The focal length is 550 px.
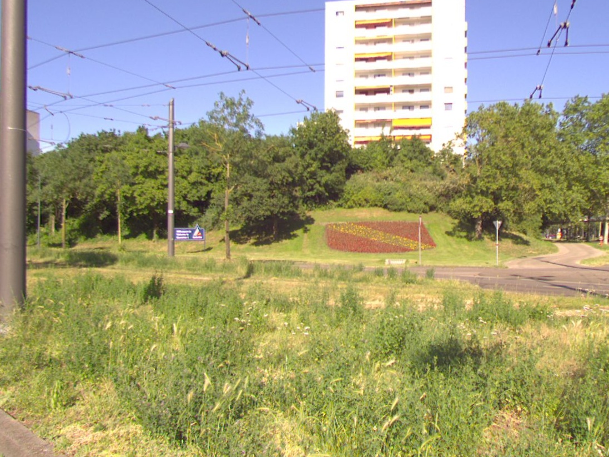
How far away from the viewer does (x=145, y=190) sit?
52872mm

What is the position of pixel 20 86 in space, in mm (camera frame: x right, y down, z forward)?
(-3590, -1758, 7419)

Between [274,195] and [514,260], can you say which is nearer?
[514,260]

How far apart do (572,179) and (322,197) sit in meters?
34.6

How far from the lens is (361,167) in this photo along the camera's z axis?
57528mm

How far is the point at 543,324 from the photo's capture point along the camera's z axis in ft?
29.3

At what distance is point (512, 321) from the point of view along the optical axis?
832 centimetres

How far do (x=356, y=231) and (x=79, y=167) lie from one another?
72.7 feet

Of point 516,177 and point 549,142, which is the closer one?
point 516,177

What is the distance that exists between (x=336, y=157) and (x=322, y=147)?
5.44 feet

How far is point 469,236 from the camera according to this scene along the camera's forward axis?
47.4m

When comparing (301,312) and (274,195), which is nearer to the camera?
(301,312)

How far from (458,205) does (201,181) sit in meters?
25.9

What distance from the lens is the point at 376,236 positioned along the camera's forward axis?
46808mm

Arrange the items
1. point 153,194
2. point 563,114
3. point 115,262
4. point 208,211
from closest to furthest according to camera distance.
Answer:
1. point 115,262
2. point 153,194
3. point 208,211
4. point 563,114

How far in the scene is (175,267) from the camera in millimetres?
22688

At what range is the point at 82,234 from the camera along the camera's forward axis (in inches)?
2722

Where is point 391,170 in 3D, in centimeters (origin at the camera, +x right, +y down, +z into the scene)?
(952, -623, 5989)

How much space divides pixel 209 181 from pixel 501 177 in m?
29.4

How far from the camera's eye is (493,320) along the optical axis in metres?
8.83

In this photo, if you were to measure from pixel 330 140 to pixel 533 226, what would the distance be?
27192 millimetres

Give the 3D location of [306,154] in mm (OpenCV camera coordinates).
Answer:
(246, -6902, 53106)

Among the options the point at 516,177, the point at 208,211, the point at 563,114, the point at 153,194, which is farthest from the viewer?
the point at 563,114
